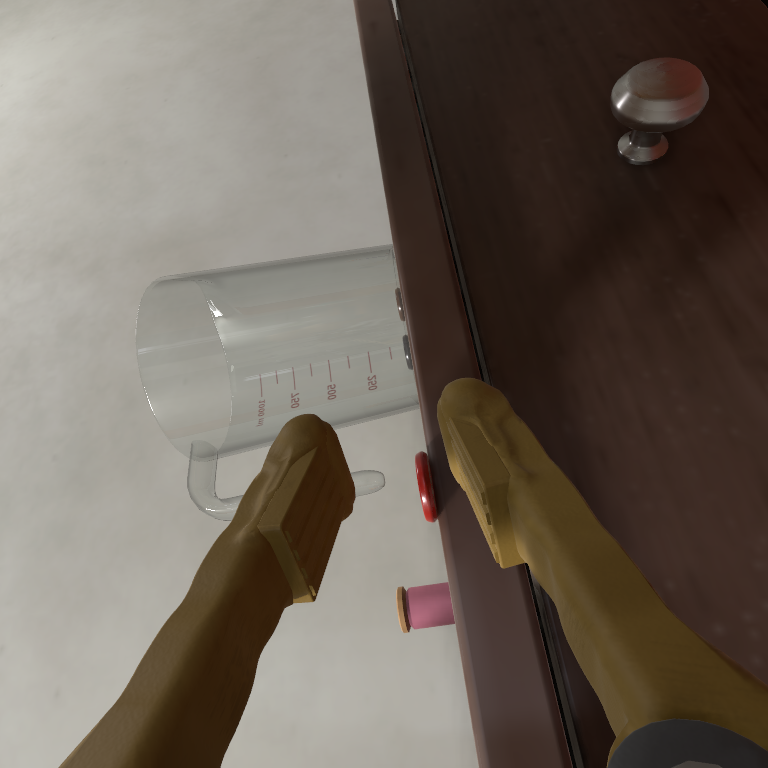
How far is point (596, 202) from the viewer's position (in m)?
0.208

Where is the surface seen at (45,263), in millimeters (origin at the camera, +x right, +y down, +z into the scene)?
(-602, -214, 901)

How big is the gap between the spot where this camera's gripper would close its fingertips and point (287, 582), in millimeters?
45

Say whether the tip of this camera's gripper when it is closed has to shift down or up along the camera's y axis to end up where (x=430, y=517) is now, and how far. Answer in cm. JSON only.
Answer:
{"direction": "down", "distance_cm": 2.2}

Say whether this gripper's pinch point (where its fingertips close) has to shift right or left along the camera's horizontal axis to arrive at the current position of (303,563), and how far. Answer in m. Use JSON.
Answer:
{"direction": "left", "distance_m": 0.019}

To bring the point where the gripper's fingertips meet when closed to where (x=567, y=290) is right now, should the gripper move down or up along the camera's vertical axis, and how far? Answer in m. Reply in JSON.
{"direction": "up", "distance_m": 0.052}

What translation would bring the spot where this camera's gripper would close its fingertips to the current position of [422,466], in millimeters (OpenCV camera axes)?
(8, 8, 13)

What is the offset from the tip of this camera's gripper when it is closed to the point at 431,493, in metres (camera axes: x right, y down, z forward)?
(0.011, 0.015, 0.010)

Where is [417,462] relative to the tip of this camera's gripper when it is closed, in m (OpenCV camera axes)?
(0.007, 0.007, 0.015)

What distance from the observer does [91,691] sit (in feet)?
1.830

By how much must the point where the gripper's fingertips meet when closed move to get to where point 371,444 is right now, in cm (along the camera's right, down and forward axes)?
(-1.8, 5.9, 49.9)

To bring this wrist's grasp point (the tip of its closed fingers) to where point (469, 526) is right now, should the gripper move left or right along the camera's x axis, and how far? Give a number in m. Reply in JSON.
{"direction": "right", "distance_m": 0.022}

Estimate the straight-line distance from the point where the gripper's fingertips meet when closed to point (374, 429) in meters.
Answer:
0.510

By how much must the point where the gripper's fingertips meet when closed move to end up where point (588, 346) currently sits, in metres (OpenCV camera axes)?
(0.069, -0.030, 0.044)

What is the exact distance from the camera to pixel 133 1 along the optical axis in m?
1.317

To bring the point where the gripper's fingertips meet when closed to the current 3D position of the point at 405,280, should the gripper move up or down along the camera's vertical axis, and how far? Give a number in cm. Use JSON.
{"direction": "up", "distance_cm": 5.6}

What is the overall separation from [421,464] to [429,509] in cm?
1.3

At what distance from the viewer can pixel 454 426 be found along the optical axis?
115 millimetres
